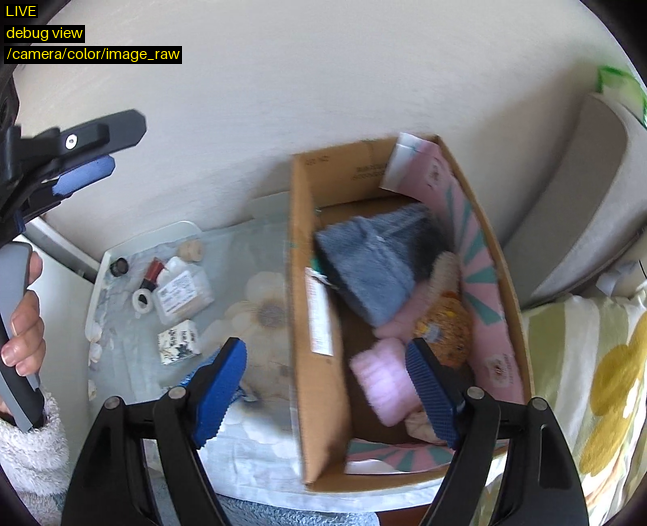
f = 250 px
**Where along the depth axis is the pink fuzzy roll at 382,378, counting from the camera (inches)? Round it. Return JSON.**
{"result_in": 7}

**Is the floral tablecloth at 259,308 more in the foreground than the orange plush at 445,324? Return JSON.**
{"result": false}

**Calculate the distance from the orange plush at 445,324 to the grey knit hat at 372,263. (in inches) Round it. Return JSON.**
{"result_in": 3}

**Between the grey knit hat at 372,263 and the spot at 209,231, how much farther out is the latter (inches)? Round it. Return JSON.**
{"result_in": 6}

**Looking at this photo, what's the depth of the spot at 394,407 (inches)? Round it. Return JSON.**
{"result_in": 7}

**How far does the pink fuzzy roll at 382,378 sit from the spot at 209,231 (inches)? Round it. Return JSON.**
{"result_in": 12}

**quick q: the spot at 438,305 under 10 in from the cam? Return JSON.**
{"result": true}

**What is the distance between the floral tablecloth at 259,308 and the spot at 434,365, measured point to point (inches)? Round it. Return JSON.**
{"result_in": 9}

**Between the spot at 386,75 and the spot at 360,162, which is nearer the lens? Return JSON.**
{"result": "spot at 386,75"}

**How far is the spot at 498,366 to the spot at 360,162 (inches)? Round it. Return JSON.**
{"result_in": 9}

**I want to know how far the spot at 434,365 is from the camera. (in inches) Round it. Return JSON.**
{"result_in": 3}

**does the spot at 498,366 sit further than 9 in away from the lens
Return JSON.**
{"result": false}

